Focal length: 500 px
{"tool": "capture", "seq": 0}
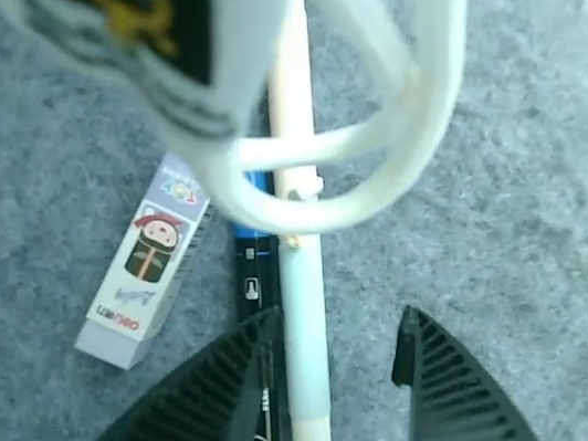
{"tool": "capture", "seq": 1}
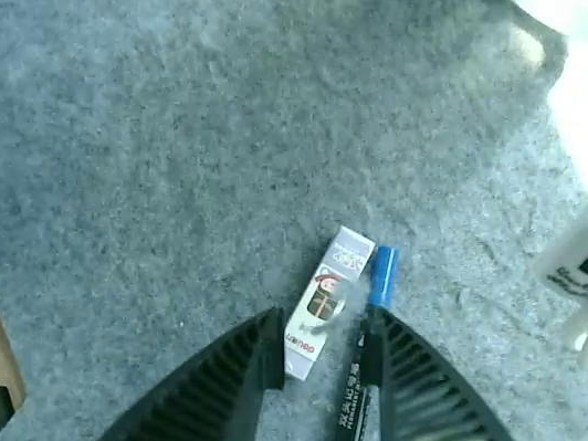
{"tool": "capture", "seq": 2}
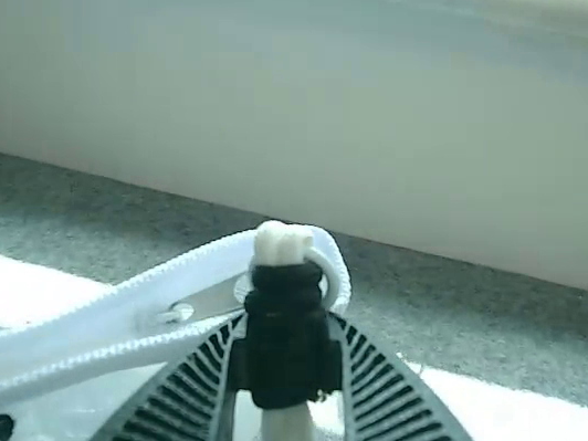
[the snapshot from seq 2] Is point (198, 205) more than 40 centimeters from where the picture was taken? yes
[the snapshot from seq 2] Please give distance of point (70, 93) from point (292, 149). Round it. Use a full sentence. The actual distance between point (70, 93) and point (292, 149) is close to 25 centimeters.
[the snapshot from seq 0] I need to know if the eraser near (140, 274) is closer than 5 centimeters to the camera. no
